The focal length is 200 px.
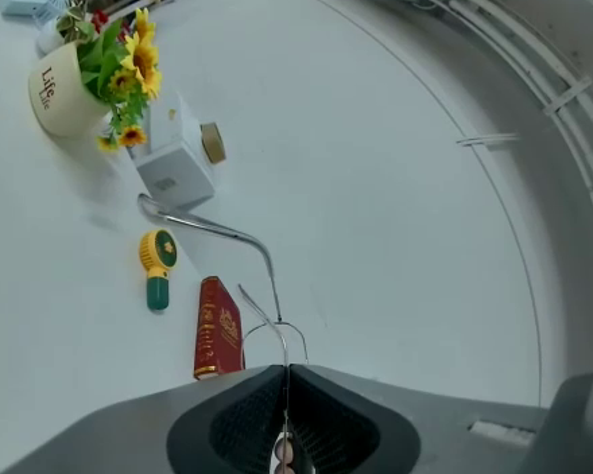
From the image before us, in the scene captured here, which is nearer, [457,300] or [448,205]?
[457,300]

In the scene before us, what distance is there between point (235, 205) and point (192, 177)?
200 mm

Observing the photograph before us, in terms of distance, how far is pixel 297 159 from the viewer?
33.91 inches

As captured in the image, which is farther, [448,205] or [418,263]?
[448,205]

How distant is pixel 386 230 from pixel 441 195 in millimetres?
364

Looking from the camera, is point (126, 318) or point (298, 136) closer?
point (126, 318)

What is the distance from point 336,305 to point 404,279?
0.960 ft

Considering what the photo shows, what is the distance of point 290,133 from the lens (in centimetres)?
90.3

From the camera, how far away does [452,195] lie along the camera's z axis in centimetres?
84.5

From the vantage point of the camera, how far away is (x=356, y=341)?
66.0 centimetres

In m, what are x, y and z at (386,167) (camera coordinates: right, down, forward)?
(0.400, -0.317, 0.866)

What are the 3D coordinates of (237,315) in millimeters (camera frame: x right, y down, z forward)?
(-185, 248, 595)

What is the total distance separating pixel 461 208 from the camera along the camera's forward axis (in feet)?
2.724

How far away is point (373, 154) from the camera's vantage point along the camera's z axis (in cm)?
88.5

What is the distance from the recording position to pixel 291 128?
91.3cm

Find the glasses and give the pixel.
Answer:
[194,224]

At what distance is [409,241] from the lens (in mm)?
772

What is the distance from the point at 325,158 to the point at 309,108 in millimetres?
327
